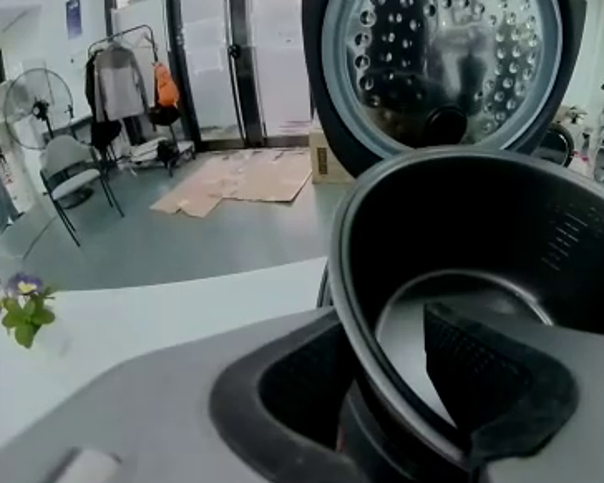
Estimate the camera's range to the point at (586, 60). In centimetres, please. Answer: About 109.0 cm
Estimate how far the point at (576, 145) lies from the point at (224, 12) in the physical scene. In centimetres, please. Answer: About 384.6 cm
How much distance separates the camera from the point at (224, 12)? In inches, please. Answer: About 77.1 in
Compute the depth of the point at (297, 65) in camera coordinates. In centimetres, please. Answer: About 222.6 cm
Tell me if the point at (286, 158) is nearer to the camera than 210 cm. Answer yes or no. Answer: No
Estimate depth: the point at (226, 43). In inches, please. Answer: About 85.7 in
